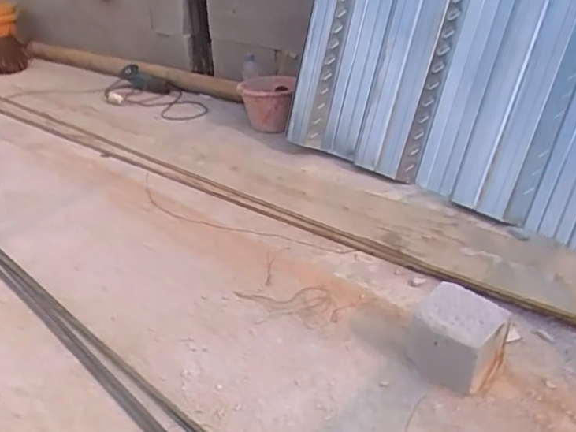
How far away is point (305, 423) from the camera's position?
915 millimetres

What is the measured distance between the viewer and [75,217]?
1695mm

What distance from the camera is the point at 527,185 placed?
4.996 feet

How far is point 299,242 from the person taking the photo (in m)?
1.49

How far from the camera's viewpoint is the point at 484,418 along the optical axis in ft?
2.96

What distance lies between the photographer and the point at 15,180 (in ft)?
6.47

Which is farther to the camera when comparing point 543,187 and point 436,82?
point 436,82

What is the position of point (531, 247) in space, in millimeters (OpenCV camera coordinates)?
(607, 79, 1379)

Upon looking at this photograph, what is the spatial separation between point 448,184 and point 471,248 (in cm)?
36.1

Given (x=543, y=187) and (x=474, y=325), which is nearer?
(x=474, y=325)

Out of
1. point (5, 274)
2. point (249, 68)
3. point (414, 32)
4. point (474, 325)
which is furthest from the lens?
point (249, 68)

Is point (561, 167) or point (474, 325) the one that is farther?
point (561, 167)

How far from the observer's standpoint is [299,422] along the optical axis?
918 mm

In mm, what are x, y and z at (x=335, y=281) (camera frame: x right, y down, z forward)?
(111, 154, 1310)

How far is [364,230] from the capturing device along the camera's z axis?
1.50 meters

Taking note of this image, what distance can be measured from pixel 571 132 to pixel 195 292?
1036 mm

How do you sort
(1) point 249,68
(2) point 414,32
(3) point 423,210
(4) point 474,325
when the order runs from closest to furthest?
1. (4) point 474,325
2. (3) point 423,210
3. (2) point 414,32
4. (1) point 249,68

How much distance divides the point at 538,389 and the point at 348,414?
334 mm

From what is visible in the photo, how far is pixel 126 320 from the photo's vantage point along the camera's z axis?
1229 millimetres

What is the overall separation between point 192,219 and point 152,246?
15.4cm

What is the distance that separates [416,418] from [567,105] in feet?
3.16

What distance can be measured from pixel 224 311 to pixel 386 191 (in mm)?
800

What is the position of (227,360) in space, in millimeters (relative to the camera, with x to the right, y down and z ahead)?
(-118, 282, 1099)
